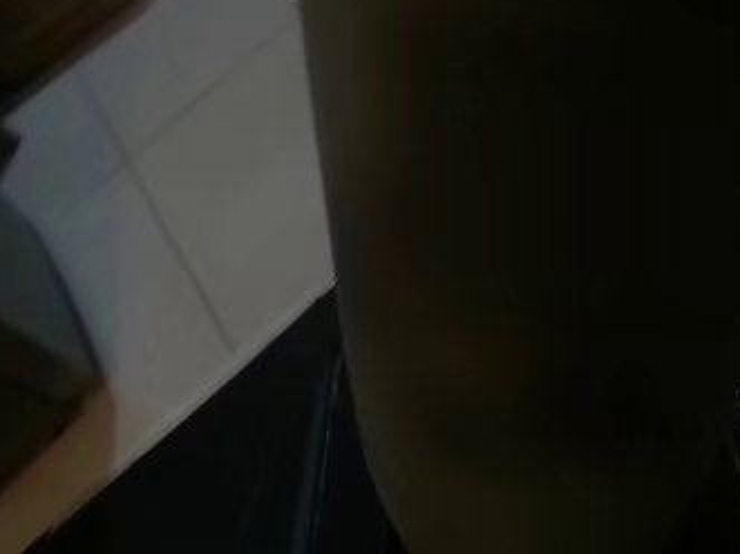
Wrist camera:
Looking at this photo, what's the depth of the point at [405, 128]?
Options: 12.1 centimeters | 1.3 centimeters | 2.7 centimeters | 5.7 centimeters
-> 5.7 centimeters
Which of the two, the point at [108, 526] or the point at [490, 340], is further from the camera?
Options: the point at [108, 526] | the point at [490, 340]
-> the point at [108, 526]
the point at [636, 327] or the point at [50, 523] nearer to camera
Options: the point at [636, 327] | the point at [50, 523]
-> the point at [636, 327]
The point at [126, 465] and the point at [50, 523]: distance?
Options: 21.8 centimeters | 5.3 centimeters | 10.8 centimeters | 2.6 centimeters
-> 10.8 centimeters
Depth estimate for the point at [490, 298], please.
Options: 3.7 centimeters | 6.1 centimeters
-> 6.1 centimeters
